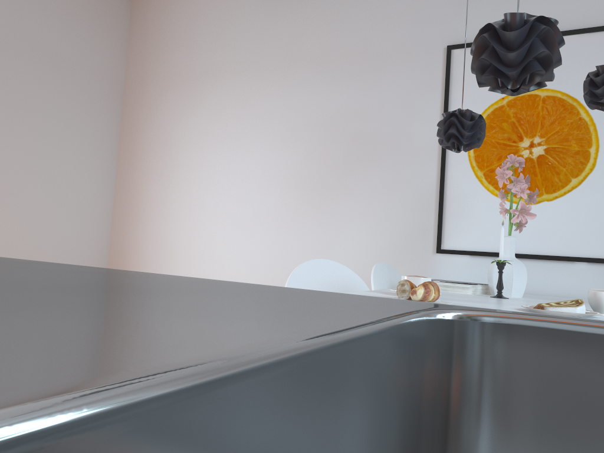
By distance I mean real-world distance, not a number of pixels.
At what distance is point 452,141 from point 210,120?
6.09 ft

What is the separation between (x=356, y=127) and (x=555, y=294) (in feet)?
4.23

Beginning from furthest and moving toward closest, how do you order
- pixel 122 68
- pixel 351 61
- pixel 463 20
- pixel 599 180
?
pixel 122 68 > pixel 351 61 > pixel 463 20 > pixel 599 180

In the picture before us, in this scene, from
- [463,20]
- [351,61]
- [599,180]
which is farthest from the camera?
[351,61]

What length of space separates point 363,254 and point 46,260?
1953mm

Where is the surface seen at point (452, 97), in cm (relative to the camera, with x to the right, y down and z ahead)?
(83, -62, 262)

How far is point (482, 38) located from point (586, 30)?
2.84 feet

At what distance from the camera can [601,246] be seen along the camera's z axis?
88.9 inches

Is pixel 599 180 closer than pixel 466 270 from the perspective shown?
Yes

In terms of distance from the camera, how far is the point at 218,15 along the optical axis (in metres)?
3.39

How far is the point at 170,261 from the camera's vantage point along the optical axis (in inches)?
134

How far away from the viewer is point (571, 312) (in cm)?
131

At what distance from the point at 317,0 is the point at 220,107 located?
0.86 metres

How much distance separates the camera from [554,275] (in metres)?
2.34

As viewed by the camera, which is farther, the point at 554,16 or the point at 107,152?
the point at 107,152

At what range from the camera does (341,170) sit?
2883 millimetres

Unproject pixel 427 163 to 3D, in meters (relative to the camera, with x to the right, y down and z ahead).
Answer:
(0.72, -0.29, 2.66)

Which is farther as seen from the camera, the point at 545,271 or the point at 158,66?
the point at 158,66

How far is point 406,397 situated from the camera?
0.19 m

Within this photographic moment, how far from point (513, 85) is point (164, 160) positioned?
2.33 meters

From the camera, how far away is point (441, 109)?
8.69 feet

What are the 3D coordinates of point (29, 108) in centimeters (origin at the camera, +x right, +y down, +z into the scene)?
(-153, -67, 311)

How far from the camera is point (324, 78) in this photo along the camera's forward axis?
299 centimetres
